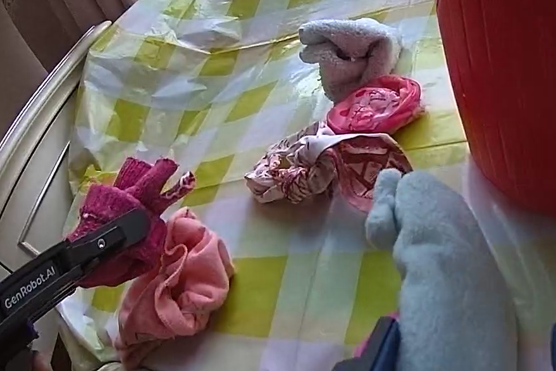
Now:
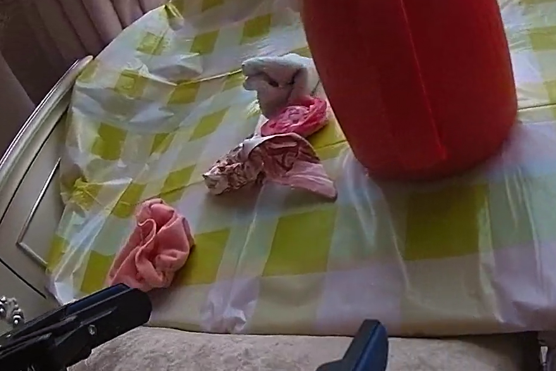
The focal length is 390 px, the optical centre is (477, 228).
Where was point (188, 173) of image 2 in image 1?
[223, 165]
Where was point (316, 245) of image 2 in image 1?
hidden
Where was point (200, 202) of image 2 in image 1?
[240, 211]
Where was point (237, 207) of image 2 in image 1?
[296, 227]
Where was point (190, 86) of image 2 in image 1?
[226, 55]
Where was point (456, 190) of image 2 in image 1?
out of view
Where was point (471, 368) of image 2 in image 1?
out of view
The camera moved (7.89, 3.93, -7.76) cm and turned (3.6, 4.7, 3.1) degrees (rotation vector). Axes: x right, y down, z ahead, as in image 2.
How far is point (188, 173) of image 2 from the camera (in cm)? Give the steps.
In image 1: (223, 165)
Lens distortion: too large to triangulate
Depth ≈ 36.4 cm
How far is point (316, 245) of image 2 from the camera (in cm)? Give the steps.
In image 1: hidden, so can't triangulate
Depth ≈ 26.2 cm
